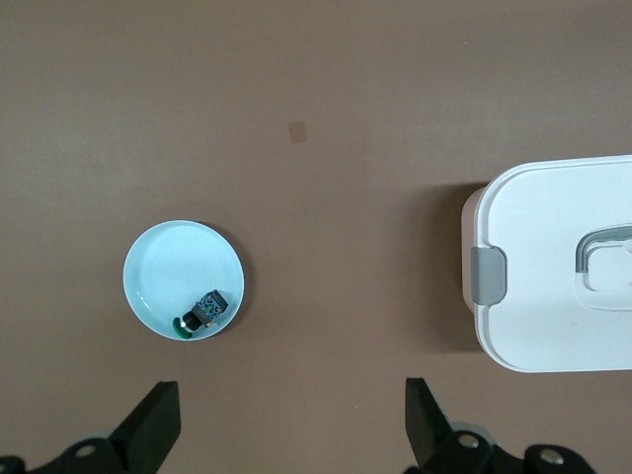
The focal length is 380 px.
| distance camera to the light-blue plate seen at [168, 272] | 58.7 centimeters. |
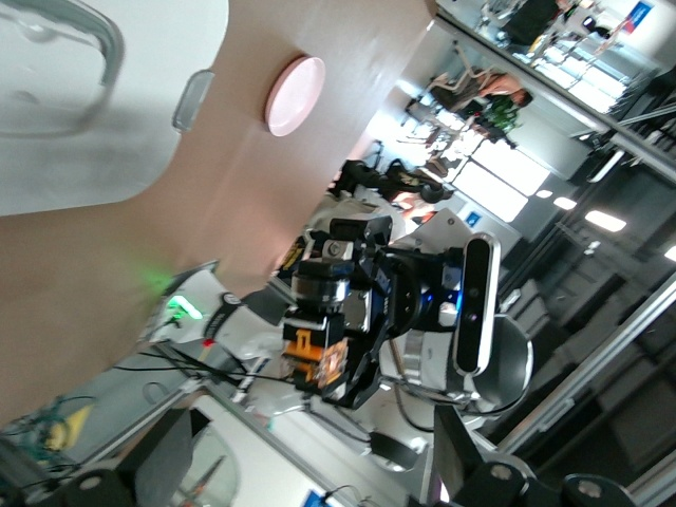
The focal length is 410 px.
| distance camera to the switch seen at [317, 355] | 24.8 centimeters. |
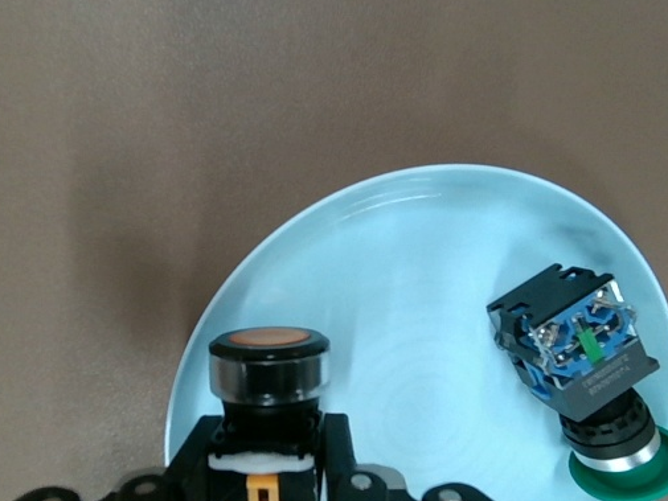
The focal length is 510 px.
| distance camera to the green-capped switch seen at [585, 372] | 16.9 centimeters. |
